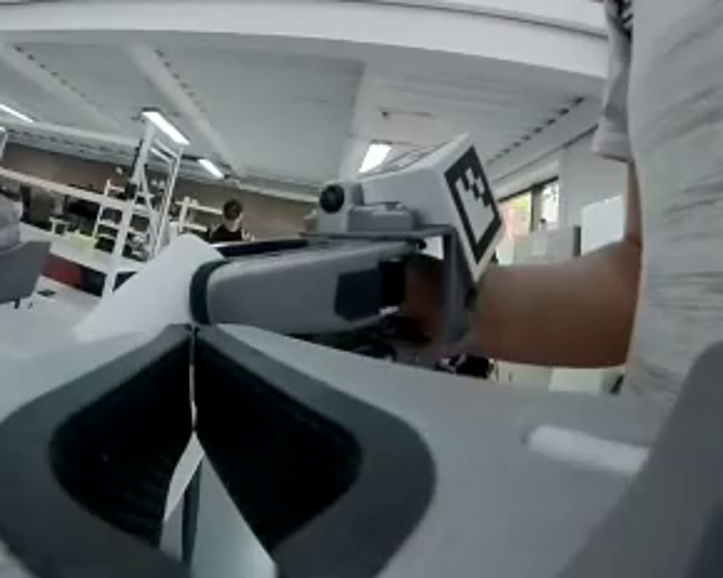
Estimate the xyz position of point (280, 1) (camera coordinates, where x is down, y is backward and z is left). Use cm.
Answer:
(-178.0, -190.2, 37.1)

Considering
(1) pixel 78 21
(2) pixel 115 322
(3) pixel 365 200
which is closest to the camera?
(2) pixel 115 322

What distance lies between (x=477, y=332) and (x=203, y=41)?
258.3cm

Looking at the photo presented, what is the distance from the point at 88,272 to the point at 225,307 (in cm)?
297.9

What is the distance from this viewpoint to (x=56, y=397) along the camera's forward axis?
58 millimetres

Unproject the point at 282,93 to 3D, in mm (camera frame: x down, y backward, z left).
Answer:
(-1921, -3404, 677)

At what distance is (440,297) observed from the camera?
215mm

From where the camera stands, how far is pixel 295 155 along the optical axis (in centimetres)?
494.2

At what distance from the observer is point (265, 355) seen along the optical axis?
9.7 centimetres

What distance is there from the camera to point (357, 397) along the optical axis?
0.262 feet

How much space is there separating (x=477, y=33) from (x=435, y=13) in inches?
11.53

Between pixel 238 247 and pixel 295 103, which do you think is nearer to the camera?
pixel 238 247

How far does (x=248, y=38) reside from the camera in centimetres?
195.9

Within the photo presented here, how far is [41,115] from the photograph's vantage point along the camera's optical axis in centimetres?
341.9

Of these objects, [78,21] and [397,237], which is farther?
[78,21]

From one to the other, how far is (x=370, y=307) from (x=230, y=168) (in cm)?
564.8

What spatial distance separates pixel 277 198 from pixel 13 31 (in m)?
4.301

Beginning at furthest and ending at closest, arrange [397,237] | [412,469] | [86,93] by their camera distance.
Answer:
1. [86,93]
2. [397,237]
3. [412,469]

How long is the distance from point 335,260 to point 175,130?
16.479 feet

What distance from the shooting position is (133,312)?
12.4 cm

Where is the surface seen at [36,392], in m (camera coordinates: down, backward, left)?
(0.026, -0.057, 0.058)

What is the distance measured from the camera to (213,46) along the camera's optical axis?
6.668 feet

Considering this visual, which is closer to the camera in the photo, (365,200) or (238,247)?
(238,247)
